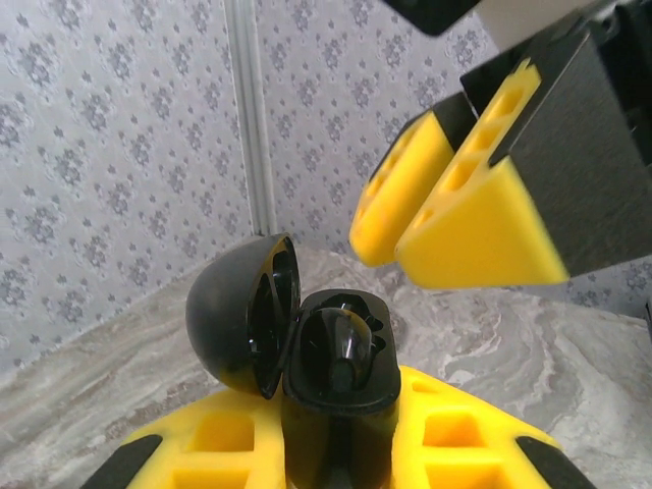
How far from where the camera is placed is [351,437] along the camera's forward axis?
0.067m

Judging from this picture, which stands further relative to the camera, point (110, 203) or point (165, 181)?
point (165, 181)

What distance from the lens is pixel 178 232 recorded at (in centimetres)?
74.4

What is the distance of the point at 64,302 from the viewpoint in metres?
0.576

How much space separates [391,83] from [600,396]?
555 millimetres

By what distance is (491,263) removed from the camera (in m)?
0.097

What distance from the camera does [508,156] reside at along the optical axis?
91mm

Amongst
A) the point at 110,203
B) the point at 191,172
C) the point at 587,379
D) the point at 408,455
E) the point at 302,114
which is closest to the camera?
the point at 408,455

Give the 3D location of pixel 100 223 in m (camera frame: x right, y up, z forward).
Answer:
(-0.341, 0.032, 0.605)

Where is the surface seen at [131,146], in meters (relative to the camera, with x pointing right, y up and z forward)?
(-0.304, 0.156, 0.629)

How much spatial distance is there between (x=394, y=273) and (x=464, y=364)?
0.239 m

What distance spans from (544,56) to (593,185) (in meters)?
0.037

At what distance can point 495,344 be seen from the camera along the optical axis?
1.720 feet

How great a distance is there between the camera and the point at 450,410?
0.074 metres

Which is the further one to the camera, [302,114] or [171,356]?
[302,114]

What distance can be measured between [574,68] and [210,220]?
0.777 meters

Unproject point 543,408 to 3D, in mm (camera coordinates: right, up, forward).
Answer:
(237, -176, 427)

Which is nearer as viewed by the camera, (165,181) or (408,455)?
(408,455)

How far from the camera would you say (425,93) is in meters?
0.679

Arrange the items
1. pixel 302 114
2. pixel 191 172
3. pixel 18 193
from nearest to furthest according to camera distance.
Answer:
pixel 18 193
pixel 191 172
pixel 302 114

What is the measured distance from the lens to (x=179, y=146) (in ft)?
2.336

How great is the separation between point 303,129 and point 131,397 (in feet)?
1.888

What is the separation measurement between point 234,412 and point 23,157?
57.7 cm
